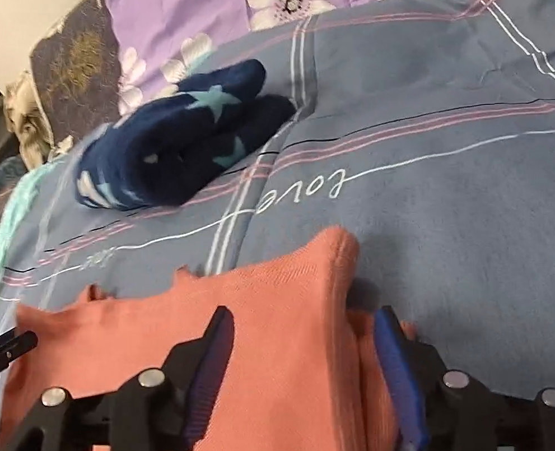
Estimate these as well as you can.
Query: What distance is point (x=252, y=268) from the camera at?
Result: approximately 0.185 m
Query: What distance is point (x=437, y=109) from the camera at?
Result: approximately 0.249 m
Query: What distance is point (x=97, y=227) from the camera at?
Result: approximately 0.436 m
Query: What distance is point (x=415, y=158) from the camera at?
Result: approximately 0.199 m
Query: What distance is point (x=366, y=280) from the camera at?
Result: approximately 0.162 m
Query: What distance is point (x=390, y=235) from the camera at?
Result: approximately 0.171 m
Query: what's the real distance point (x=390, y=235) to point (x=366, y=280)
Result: approximately 0.028 m
